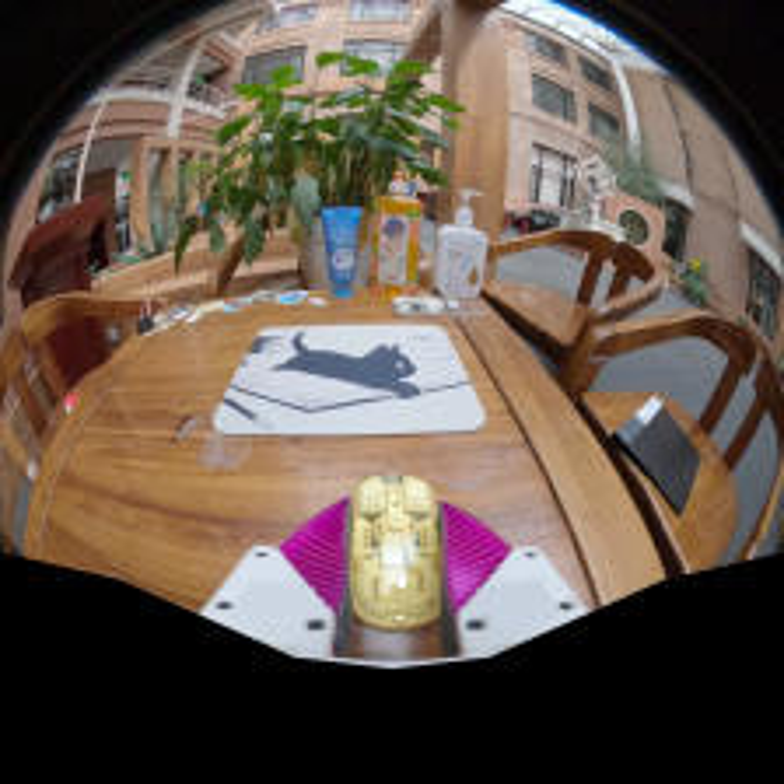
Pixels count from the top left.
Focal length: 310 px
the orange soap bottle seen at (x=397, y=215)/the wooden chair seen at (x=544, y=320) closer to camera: The orange soap bottle
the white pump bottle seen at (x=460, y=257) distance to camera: 47.9 cm
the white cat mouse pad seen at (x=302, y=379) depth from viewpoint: 31.7 cm
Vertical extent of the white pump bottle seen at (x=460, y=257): 12.9 cm
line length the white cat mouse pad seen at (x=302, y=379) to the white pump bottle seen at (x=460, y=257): 34.2 cm
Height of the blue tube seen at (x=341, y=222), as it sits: 14.9 cm
